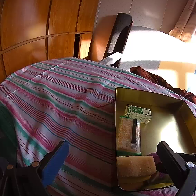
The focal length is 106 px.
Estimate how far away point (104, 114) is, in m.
0.297
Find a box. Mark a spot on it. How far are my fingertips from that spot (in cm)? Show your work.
Where the fingertips would meet: at (112, 137), depth ≈ 13.1 cm
Box: at (138, 114), depth ≈ 27.9 cm
Ahead = object depth - fingertip depth = 27.9 - 13.1 = 14.8 cm
Right of the fingertips ≈ 7.0 cm
Down from the fingertips ≈ -2.5 cm
Straight-line distance = √(ahead² + right² + down²) = √(14.8² + 7.0² + (-2.5)²) = 16.6 cm
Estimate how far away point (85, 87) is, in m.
0.382
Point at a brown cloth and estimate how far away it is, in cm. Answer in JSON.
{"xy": [165, 83], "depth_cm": 57.4}
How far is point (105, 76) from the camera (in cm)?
46.7
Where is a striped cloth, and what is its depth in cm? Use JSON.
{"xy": [61, 100], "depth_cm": 31.0}
